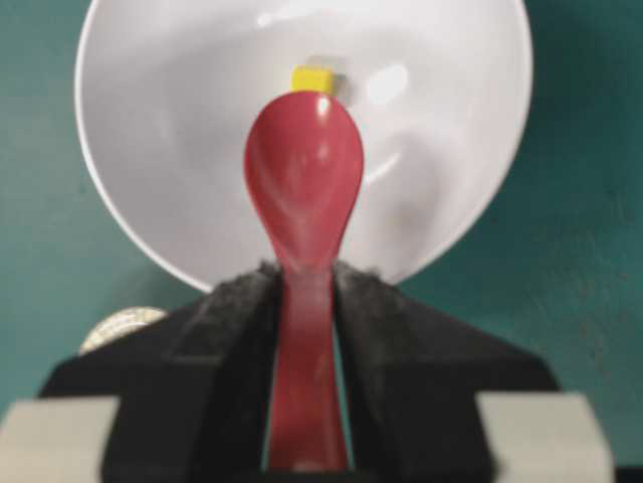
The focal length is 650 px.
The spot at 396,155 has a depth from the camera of 26 cm.
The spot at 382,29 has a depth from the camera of 26 cm.
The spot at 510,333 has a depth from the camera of 26 cm.
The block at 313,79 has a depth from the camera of 25 cm.
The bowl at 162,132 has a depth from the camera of 24 cm.
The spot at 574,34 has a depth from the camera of 26 cm.
